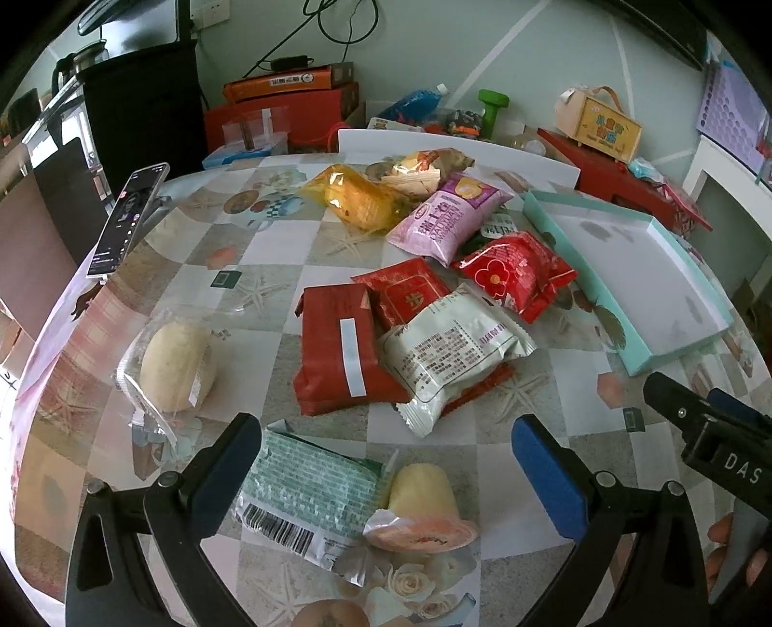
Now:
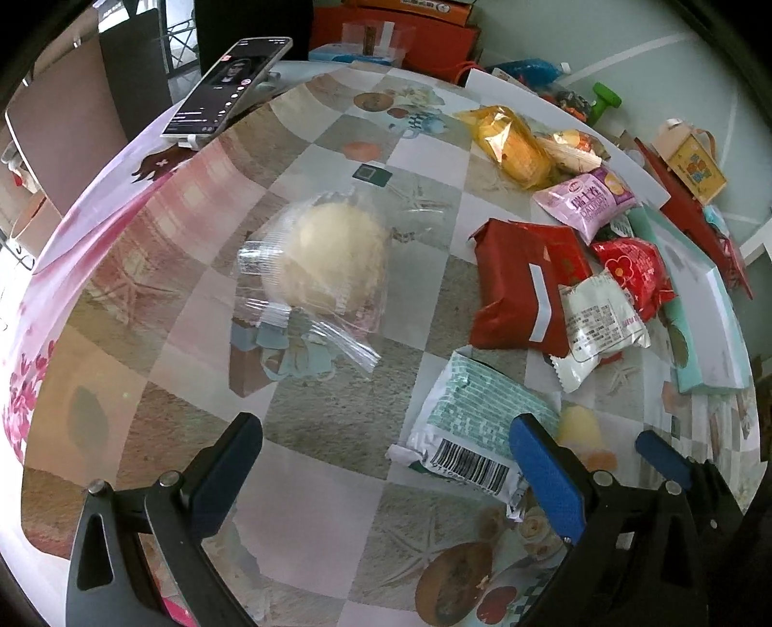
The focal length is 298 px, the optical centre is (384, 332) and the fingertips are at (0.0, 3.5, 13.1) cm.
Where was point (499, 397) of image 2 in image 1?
[300, 464]
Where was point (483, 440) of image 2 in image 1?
[284, 505]
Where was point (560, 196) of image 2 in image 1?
[407, 228]
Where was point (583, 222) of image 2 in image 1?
[435, 244]
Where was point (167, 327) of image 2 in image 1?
[93, 434]
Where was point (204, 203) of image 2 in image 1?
[105, 338]
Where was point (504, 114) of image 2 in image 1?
[337, 172]
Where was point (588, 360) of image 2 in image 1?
[434, 398]
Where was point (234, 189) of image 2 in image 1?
[124, 322]
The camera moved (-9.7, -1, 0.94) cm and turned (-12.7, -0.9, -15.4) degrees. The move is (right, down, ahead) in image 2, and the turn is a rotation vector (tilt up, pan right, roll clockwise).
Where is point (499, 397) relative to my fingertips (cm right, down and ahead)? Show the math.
Same point in image 1: (300, 464)
Lens distortion: too large to triangulate
Depth ≈ 11.9 cm
Right of the camera ≈ 4.9 cm
Down from the camera ≈ 2.8 cm
From the fingertips = (right, down, depth) - fingertips = (4.9, 2.8, 11.9) - (0.0, 3.5, 13.1) = (4.9, -0.7, -1.2) cm
Between the fingers? maybe
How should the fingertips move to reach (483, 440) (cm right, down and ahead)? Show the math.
Same point in image 1: (284, 505)
Lens distortion: too large to triangulate
Depth ≈ 11.1 cm
Right of the camera ≈ 4.0 cm
Down from the camera ≈ 4.4 cm
From the fingertips = (right, down, depth) - fingertips = (4.0, 4.4, 11.1) - (0.0, 3.5, 13.1) = (4.0, 0.9, -2.0) cm
Between the fingers? maybe
